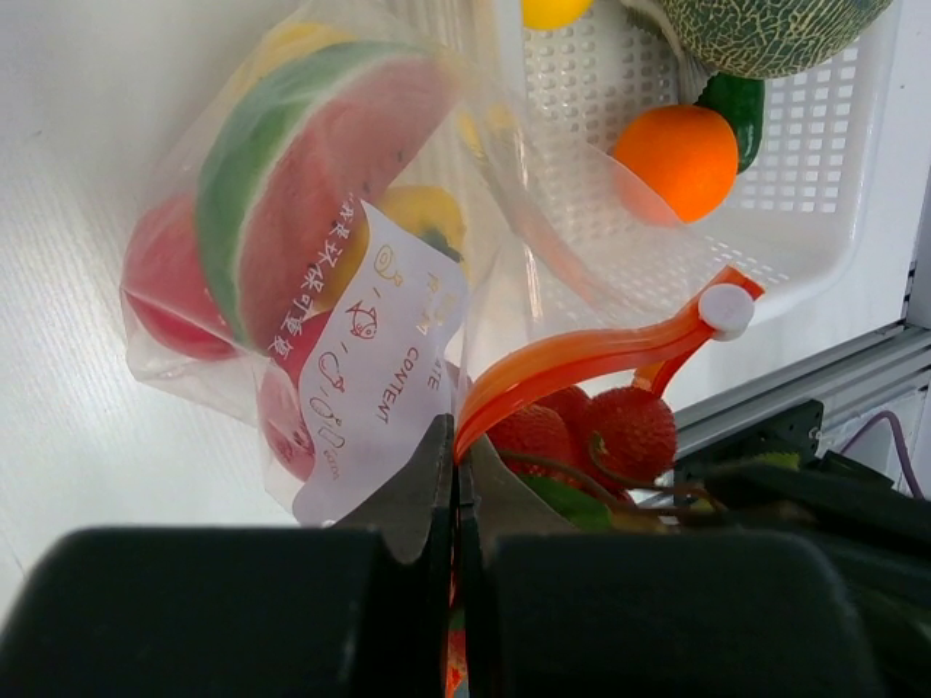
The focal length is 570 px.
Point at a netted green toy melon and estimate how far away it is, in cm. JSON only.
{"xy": [757, 29], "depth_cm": 26.9}
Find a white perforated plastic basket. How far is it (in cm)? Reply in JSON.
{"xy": [815, 175], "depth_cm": 37.9}
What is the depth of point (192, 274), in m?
0.234
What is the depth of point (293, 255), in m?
0.222
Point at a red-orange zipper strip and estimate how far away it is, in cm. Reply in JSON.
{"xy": [582, 356], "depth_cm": 14.5}
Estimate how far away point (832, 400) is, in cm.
60.9
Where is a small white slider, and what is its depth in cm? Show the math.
Position in the image: (725, 309)
Edges: (713, 285), (741, 333)
Apparent size = sqrt((741 - 713)^2 + (333 - 285)^2) = 56 px
Physical size: about 1.7 cm
Depth = focal length * physical size / apparent size = 570 * 1.7 / 56 = 17.3 cm
